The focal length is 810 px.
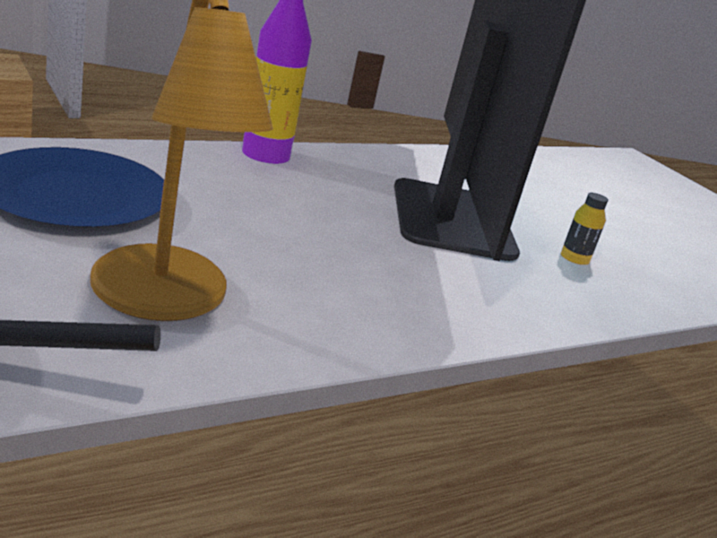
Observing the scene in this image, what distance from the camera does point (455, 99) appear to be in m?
1.319

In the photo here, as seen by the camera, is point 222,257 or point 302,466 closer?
point 222,257

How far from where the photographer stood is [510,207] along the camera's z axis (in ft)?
2.943

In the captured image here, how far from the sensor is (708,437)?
7.374ft

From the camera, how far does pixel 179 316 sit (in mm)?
810

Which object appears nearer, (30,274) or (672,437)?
(30,274)

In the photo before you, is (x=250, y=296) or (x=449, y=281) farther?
(x=449, y=281)

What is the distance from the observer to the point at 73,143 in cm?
115.1

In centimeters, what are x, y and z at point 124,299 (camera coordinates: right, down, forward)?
(-23.0, 3.0, 80.0)

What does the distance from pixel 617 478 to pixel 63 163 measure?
5.029 feet

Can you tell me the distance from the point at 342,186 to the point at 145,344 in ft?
1.984

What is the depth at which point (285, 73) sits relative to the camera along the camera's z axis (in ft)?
3.855

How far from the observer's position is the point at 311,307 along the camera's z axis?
0.896 m

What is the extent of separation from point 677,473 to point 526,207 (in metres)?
1.121

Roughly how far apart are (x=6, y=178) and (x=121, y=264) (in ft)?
0.816

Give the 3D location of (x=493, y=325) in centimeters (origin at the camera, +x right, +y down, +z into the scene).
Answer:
(15.7, 6.6, 94.5)

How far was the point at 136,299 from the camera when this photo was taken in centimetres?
80.4
